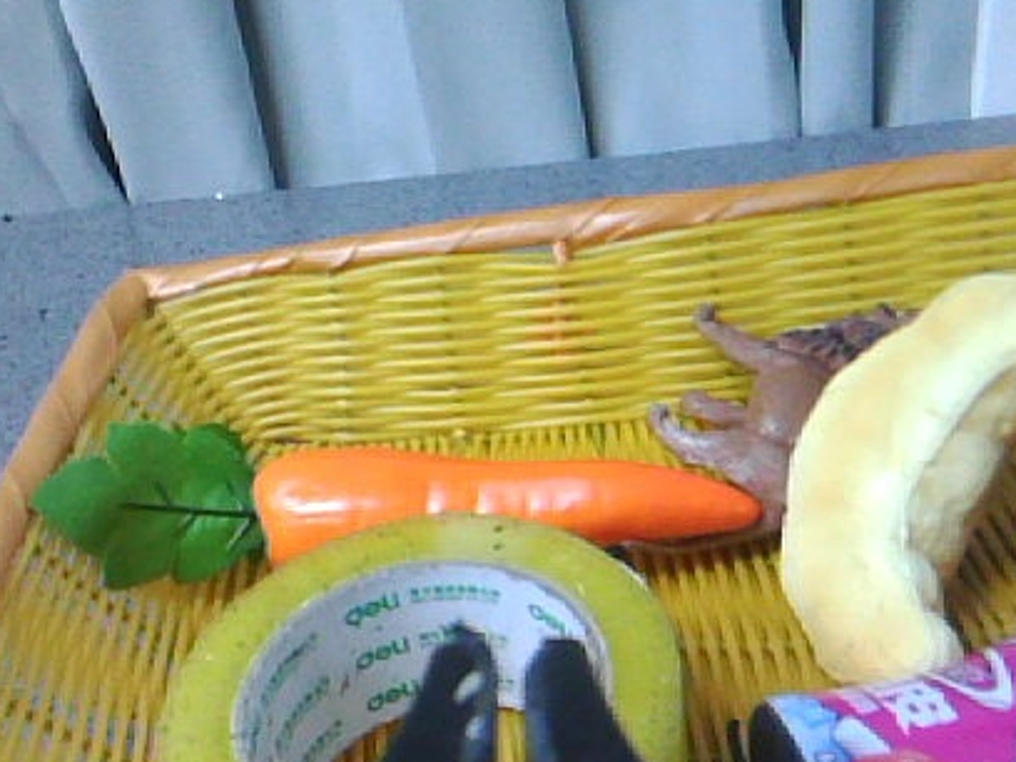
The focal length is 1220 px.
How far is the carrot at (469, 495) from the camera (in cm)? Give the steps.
True size ≈ 13.2 cm
Opposite edges: (256, 508), (721, 480)
Size in the image = √((721 - 256)² + (508 - 480)²) = 466 px
Distance from the camera = focal length × true size / size in the image = 1220 × 13.2 / 466 = 34.6 cm
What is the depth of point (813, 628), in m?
0.303
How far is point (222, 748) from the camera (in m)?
0.252
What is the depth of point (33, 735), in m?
0.280
